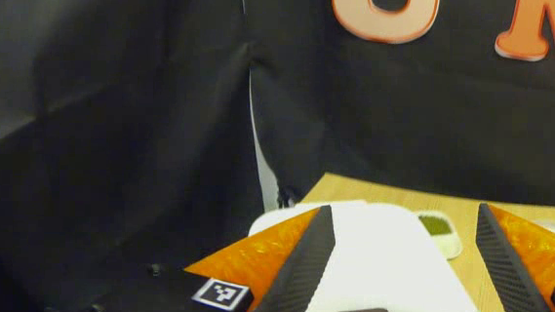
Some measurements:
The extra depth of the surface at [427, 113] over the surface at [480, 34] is 17 cm.
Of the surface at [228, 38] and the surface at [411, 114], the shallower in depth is the surface at [411, 114].
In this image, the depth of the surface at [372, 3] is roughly 60 cm.
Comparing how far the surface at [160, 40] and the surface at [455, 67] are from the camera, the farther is the surface at [160, 40].
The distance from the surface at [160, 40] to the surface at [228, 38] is 24 cm.
